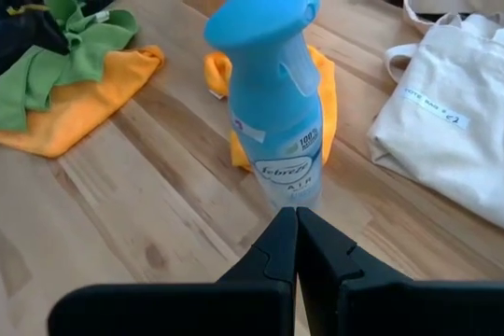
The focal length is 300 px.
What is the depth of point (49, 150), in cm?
40.9
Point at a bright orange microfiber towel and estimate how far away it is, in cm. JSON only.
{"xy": [87, 101], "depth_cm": 42.7}
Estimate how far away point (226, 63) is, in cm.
40.8
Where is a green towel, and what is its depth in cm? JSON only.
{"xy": [45, 69], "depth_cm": 41.7}
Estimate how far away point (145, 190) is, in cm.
37.1
